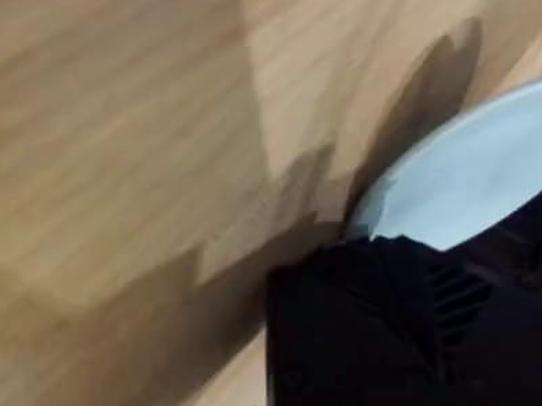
**Which is further off, the point at <170, 403> or the point at <26, 388>? Reply in plain English.**
The point at <170, 403>, I'd say.

**What's the as-the-crow-flies distance from the point at <170, 403> to the point at <407, 126> (cm)? Reply in plain English.**
Just about 12.3 centimeters.

**Estimate depth: the point at <312, 222>. Measure in cm. Reply in plain English.**
I'd estimate 15.0 centimeters.

**How far apart are the point at <147, 29> and the point at <312, 222> in real space, point to point (cm)? Reply in plain English.**
I get 9.3 centimeters.

**i need the depth for the point at <52, 223>
Measure in cm. Reply in plain English.**
About 7.0 centimeters.

**Quick sanity check: the point at <147, 29> more than 3.1 centimeters out from the camera? (Y/N)**
Y.

